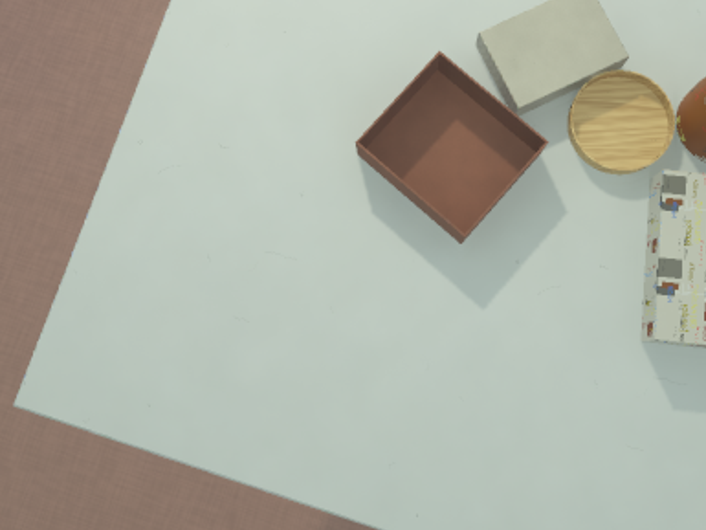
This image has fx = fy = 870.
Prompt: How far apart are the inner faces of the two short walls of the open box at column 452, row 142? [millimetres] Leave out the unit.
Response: 112

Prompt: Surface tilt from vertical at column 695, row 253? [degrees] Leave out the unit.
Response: 90

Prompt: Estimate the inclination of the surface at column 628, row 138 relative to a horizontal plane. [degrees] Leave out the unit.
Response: 0

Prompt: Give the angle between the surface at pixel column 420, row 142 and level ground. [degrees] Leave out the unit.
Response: 0

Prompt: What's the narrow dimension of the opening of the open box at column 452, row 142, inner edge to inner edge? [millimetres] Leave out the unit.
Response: 100

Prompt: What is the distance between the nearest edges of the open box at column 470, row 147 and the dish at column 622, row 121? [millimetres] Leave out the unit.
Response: 28

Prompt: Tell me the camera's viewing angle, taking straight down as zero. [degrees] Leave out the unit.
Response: 7

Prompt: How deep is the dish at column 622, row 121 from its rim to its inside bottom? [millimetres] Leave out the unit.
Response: 14

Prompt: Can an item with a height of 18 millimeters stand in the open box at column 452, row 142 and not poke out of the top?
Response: yes

